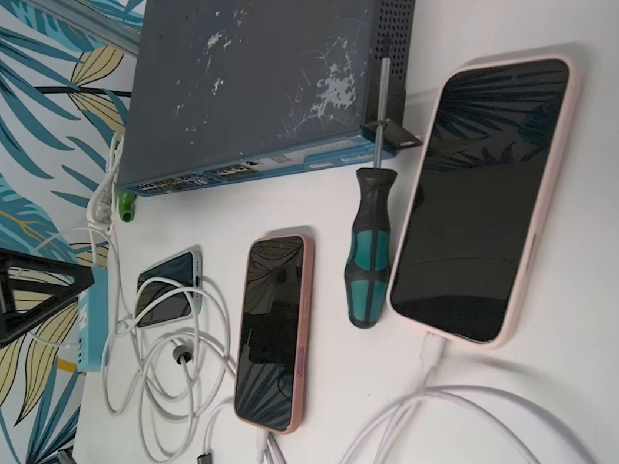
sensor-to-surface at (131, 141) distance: 55.3cm
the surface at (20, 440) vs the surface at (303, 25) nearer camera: The surface at (303, 25)
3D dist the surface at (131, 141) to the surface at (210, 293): 26.4cm
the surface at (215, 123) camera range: 39.8cm
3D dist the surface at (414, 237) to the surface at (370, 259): 3.1cm
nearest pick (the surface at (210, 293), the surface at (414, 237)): The surface at (414, 237)
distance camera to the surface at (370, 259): 25.7cm
